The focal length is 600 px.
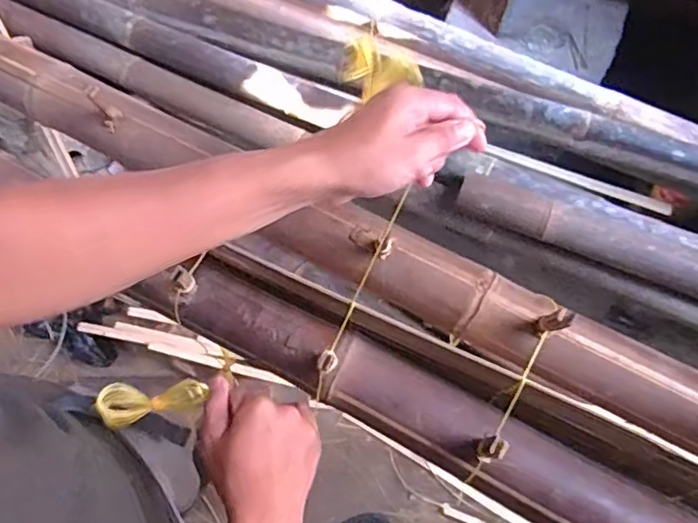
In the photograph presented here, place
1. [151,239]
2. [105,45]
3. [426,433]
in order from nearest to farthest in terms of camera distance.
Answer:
[151,239]
[426,433]
[105,45]

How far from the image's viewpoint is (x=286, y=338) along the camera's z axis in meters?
0.539

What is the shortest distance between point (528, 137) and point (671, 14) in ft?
3.714

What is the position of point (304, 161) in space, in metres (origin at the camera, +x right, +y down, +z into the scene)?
(-0.031, -0.068, 0.404)

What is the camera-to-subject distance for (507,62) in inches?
50.28

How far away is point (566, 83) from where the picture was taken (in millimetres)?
1254

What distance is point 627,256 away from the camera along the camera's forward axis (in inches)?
39.69

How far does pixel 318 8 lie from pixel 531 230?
0.725 meters

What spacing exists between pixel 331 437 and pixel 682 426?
985 mm

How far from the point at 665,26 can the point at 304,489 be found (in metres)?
2.006

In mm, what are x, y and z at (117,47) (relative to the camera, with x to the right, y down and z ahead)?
(-505, -467, 1286)

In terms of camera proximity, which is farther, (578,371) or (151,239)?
(578,371)

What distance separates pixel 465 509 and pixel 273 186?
119.0cm

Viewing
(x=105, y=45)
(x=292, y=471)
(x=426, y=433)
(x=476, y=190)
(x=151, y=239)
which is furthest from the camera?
(x=105, y=45)

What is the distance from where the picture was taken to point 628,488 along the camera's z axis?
0.507 m

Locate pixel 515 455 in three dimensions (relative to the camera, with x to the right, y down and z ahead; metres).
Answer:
(0.141, 0.164, 0.509)

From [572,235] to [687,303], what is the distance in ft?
0.768

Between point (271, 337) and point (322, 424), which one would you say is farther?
point (322, 424)

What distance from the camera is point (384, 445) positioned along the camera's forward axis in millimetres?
1404

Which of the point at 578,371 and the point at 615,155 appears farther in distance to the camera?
the point at 615,155

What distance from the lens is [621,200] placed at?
3.920ft

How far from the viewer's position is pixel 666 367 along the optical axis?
1.734 ft

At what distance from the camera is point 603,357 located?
20.70 inches
